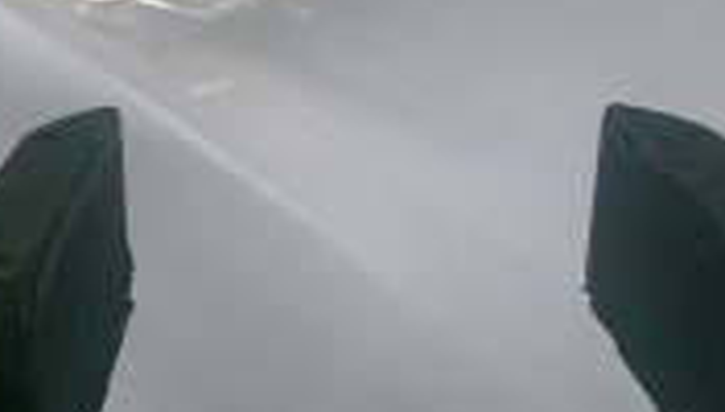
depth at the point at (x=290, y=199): 196 millimeters
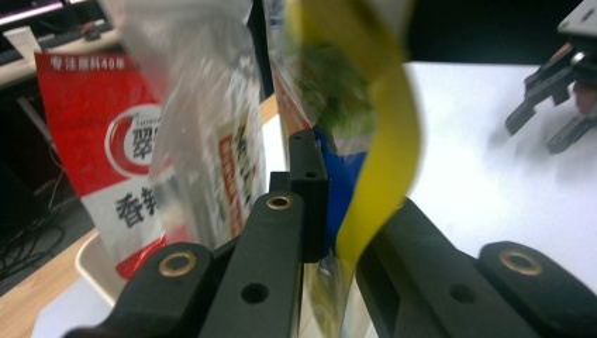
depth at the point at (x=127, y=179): 259 millimeters
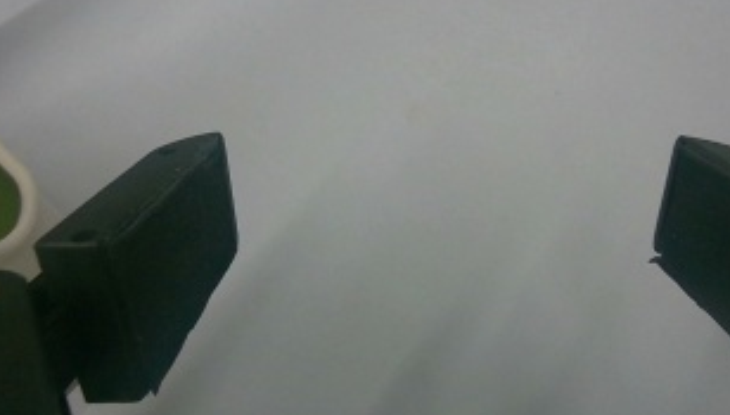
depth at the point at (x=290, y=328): 148 millimeters
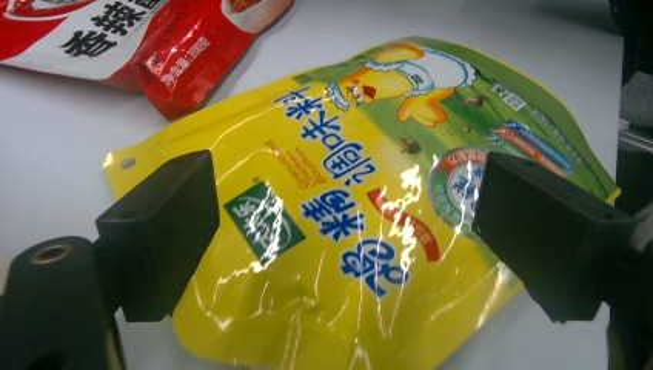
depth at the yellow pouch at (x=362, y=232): 131 millimeters
